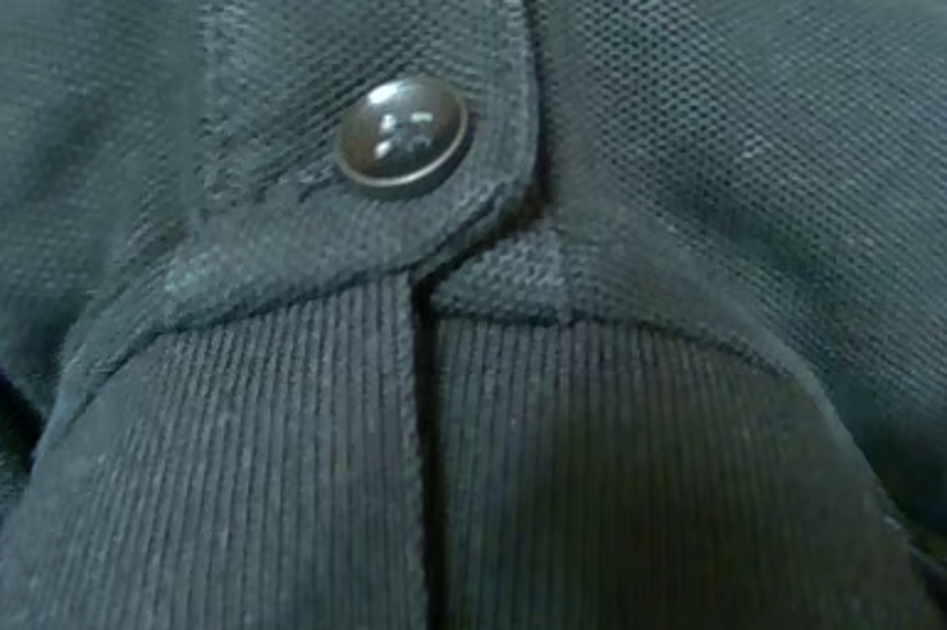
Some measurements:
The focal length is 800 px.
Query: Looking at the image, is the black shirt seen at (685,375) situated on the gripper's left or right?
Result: right
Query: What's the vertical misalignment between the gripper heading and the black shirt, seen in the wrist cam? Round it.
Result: up 3 cm
